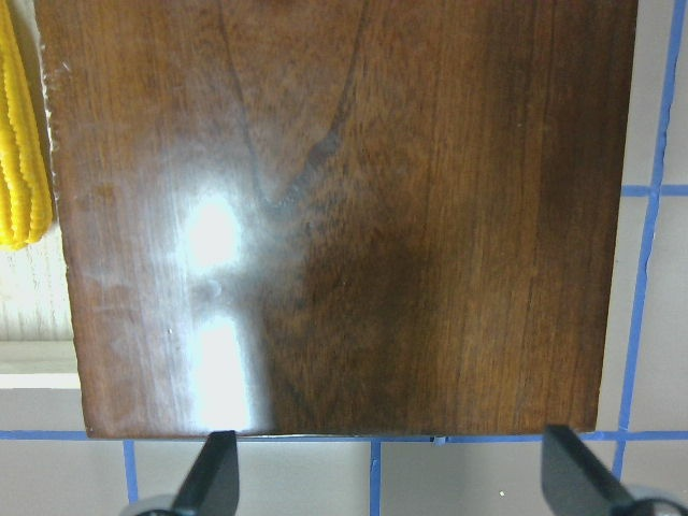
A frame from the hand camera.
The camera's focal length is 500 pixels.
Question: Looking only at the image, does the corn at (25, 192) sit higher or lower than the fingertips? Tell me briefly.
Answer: In the image, the corn at (25, 192) appears higher than the fingertips.

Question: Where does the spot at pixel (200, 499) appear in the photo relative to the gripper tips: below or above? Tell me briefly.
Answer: The spot at pixel (200, 499) appears below the gripper tips in the photo.

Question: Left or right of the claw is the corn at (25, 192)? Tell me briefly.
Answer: Measured against the claw, the corn at (25, 192) lies left.

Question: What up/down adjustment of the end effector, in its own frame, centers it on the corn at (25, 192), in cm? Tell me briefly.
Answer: Move 8.1cm up.

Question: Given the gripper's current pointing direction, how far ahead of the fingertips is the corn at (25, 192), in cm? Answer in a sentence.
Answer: The forward distance from the fingertips along the gripper's axis to the corn at (25, 192) is 12.9cm.

